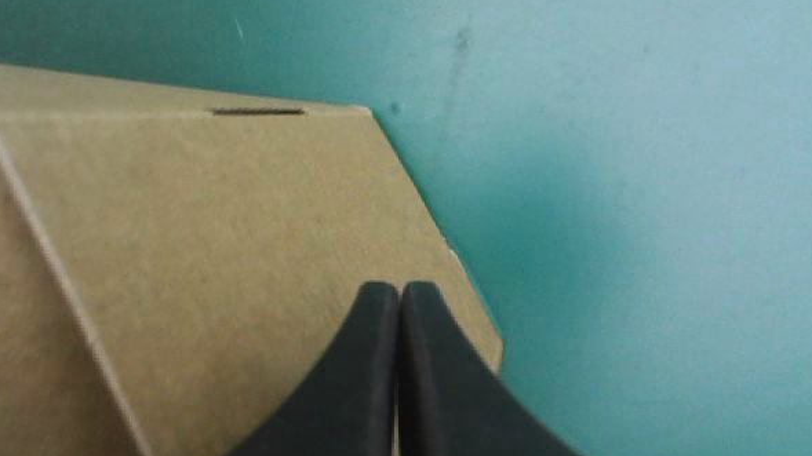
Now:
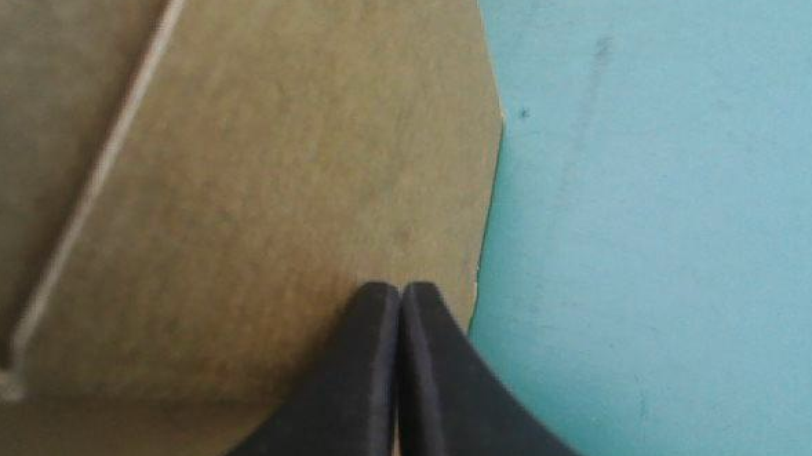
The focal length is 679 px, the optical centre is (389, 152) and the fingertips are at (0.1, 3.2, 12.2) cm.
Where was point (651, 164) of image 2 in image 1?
[505, 153]
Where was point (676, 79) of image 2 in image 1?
[527, 70]
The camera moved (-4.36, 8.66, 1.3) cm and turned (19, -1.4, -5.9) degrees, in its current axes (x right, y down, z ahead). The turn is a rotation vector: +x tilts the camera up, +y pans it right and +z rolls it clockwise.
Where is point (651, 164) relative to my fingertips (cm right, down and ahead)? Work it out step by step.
Match in image 1: (505, 153)
Lens distortion: small
Without the rotation = (505, 153) rotated by (-19, 1.4, 5.9) degrees = (517, 401)
Parallax in y = 401 - 164 = 237 px
Pixels from centre = 401 - 152 = 249 px
Depth = (focal length × move down - pixels from centre × move ahead) / parallax = (679 × 8.66 - 249 × 1.3) / 237 = (5880.14 - 323.7) / 237 = 5556.44 / 237 = 23.4 cm
Right of the camera = (x - centre x) × depth / focal length = (651 - 389) × 23.4 / 679 = 9.0 cm
Down from the camera = (y - centre y) × depth / focal length = (164 - 152) × 23.4 / 679 = 0.4 cm
From the fingertips = (right, down, depth) - fingertips = (9.0, 0.4, 23.4) - (0.1, 3.2, 12.2) = (8.9, -2.8, 11.2) cm
Between the fingers? no
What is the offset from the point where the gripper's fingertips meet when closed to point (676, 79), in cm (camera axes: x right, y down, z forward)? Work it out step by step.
Match in image 1: (527, 70)
Lens distortion: small
Without the rotation = (527, 70) rotated by (-19, 1.4, 5.9) degrees = (543, 314)
Parallax in y = 314 - 79 = 235 px
Pixels from centre = 314 - 152 = 162 px
Depth = (focal length × move down - pixels from centre × move ahead) / parallax = (679 × 8.66 - 162 × 1.3) / 235 = (5880.14 - 210.6) / 235 = 5669.54 / 235 = 24.1 cm
Right of the camera = (x - centre x) × depth / focal length = (676 - 389) × 24.1 / 679 = 10.2 cm
Down from the camera = (y - centre y) × depth / focal length = (79 - 152) × 24.1 / 679 = -2.6 cm
From the fingertips = (right, down, depth) - fingertips = (10.2, -2.6, 24.1) - (0.1, 3.2, 12.2) = (10.1, -5.8, 11.9) cm
Between the fingers? no
